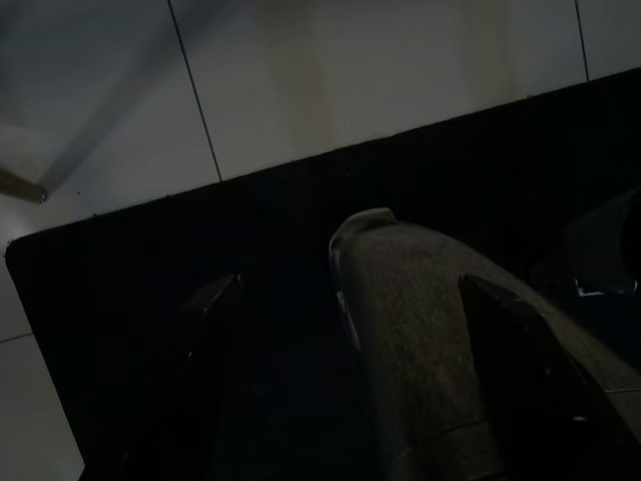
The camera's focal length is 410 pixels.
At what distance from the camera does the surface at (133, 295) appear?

Roughly 53.6 cm from the viewpoint.

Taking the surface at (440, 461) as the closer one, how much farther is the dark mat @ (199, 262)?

Just about 44.4 cm.

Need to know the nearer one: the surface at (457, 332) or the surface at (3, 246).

The surface at (457, 332), I think.

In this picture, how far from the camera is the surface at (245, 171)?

51.1 cm.

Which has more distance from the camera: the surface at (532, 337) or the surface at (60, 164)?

Looks like the surface at (60, 164).

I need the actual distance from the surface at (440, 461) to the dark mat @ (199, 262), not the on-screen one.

Approximately 48.2 cm.

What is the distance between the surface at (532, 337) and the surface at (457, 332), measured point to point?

3.6 cm or so.

